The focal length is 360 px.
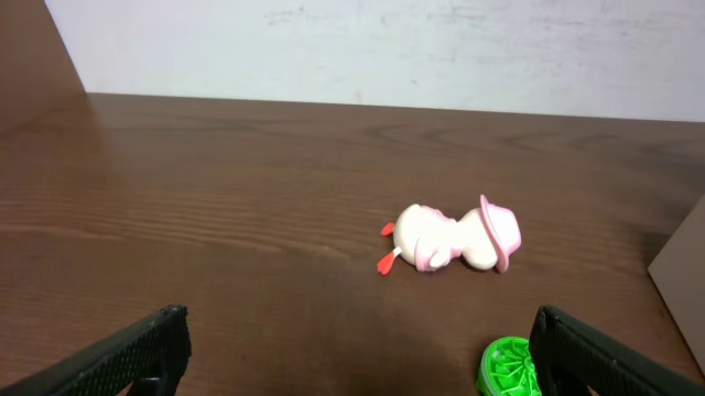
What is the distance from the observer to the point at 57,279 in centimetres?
30.1

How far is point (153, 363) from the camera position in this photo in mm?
84

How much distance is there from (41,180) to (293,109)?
0.341 metres

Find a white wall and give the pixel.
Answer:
(384,50)

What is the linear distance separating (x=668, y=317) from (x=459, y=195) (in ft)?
0.671

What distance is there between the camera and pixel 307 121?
1.806ft

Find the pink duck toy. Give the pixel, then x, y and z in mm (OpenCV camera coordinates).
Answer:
(452, 238), at (81, 33, 301)

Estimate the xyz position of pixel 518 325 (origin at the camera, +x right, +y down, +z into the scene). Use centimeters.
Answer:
(12.6, 9.8, 27.4)

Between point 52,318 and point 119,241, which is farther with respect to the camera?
point 119,241

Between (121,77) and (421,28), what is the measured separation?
1.683ft

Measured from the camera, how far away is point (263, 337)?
26.3 cm

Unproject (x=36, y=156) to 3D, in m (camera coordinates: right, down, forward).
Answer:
(-0.416, -0.055, 0.463)

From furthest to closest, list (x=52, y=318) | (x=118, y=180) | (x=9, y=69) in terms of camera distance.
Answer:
(x=9, y=69), (x=118, y=180), (x=52, y=318)

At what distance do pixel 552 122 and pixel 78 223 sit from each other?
25.04 inches

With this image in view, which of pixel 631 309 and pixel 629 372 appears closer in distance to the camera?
pixel 629 372

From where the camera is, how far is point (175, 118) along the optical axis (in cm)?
55.8

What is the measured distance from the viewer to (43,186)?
40.9cm

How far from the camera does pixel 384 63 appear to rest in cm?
54.8

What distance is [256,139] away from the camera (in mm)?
504

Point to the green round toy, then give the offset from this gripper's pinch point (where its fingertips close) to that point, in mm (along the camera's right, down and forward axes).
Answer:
(509, 369), offset (97, 73, 126)
